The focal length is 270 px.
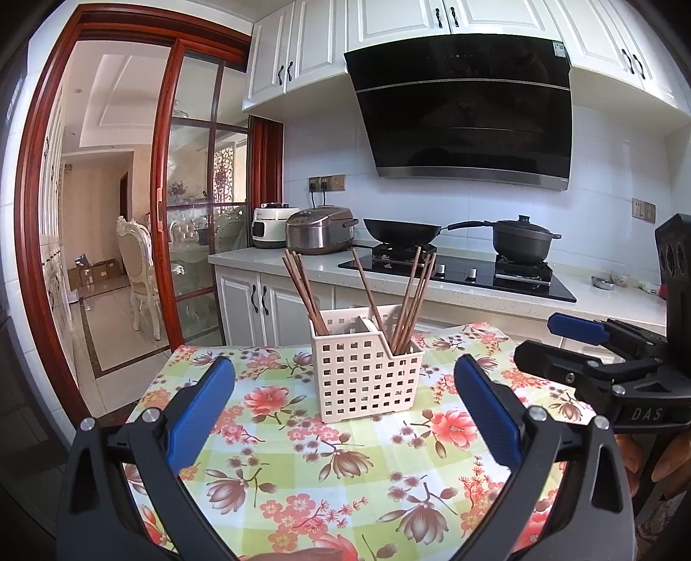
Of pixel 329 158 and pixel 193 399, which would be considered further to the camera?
pixel 329 158

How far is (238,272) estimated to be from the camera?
117.4cm

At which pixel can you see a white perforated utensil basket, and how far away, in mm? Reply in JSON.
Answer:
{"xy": [366, 372], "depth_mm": 331}

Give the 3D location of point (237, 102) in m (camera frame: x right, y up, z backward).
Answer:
(-0.685, 1.166, -1.317)

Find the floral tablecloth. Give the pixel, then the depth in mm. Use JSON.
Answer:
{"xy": [302, 466], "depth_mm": 269}

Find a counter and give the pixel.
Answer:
(432, 285)

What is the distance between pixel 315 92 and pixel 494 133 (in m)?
0.867

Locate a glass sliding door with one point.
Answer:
(194,242)

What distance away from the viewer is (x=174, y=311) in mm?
1223

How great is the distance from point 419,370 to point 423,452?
118 millimetres

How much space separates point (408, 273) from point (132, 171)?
4.960 metres

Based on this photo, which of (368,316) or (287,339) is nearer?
(368,316)

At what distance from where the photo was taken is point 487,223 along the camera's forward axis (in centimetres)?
86.4

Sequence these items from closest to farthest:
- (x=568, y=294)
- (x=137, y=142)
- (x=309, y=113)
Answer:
1. (x=568, y=294)
2. (x=309, y=113)
3. (x=137, y=142)

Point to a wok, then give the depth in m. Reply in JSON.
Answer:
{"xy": [402, 231], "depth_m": 0.908}

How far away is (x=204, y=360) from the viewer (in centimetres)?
49.2

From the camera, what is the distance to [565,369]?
96 mm

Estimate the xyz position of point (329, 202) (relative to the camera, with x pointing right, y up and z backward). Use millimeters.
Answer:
(-89, 471, -1500)

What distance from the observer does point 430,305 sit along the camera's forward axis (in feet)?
2.379

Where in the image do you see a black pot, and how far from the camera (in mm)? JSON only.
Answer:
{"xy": [523, 242], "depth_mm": 711}

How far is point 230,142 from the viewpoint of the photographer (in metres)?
1.391

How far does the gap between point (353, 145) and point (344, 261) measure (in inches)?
29.25

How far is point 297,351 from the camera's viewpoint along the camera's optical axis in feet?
1.805
